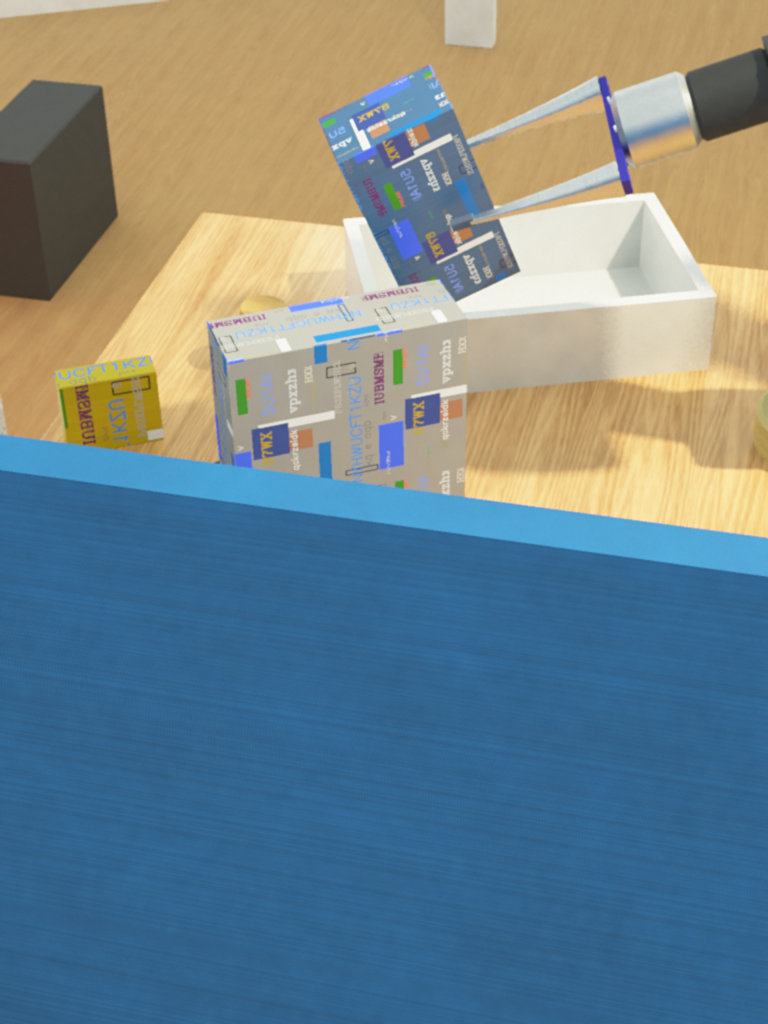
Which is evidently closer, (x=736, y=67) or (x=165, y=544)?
(x=165, y=544)

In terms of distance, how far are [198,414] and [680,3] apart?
3.326 metres

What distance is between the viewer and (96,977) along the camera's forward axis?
2.465 ft

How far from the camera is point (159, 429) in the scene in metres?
1.450

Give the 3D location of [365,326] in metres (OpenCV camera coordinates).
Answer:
(-0.013, -0.128, 1.184)

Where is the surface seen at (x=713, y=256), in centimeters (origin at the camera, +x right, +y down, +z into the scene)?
(64.6, -50.1, 336.0)

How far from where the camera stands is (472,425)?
4.815 ft

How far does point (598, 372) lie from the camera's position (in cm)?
151.6

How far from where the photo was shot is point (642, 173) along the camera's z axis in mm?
3655

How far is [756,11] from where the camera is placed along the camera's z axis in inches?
172.53

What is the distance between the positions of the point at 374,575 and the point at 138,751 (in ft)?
0.463

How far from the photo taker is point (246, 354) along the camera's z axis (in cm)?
115.7

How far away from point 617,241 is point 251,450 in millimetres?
600

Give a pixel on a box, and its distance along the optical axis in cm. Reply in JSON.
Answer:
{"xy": [347, 389], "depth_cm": 119.4}

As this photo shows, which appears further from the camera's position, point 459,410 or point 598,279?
point 598,279

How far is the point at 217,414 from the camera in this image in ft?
4.036

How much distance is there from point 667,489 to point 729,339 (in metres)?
0.246

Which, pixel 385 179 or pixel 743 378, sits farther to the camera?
pixel 743 378
